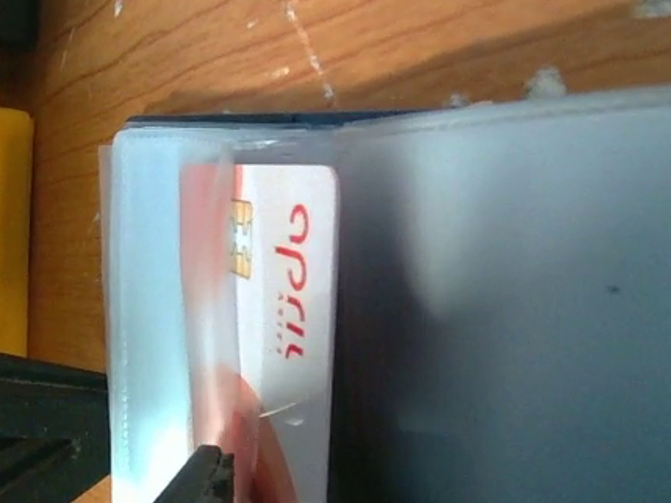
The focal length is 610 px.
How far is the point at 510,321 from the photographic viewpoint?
7.1cm

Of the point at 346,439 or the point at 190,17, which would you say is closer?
the point at 346,439

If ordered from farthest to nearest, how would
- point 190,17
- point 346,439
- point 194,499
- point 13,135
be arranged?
point 13,135 → point 190,17 → point 346,439 → point 194,499

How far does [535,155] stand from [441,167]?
1.1 centimetres

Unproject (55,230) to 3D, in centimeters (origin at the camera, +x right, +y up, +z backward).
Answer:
(-9.0, 0.7, -18.9)

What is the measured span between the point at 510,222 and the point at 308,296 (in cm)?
2.5

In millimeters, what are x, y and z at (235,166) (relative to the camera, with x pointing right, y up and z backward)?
(-14, 12, -84)

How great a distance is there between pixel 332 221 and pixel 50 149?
0.151m

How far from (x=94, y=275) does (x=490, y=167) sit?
0.426ft

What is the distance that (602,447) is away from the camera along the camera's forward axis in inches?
2.59

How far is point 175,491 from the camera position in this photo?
71mm

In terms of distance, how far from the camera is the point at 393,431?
83mm

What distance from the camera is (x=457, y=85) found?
0.083 metres

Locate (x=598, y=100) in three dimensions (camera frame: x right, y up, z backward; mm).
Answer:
(27, 16, -67)

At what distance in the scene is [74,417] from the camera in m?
0.131

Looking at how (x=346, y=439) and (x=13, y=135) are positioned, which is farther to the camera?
(x=13, y=135)

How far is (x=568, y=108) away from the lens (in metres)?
0.069

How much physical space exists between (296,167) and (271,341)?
0.023 metres

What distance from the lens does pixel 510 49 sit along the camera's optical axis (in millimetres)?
78

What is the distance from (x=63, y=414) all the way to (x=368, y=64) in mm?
98

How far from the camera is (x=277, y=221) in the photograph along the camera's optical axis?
0.254 ft

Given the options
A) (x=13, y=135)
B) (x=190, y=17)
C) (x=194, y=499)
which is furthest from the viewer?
(x=13, y=135)

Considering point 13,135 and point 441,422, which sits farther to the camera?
point 13,135
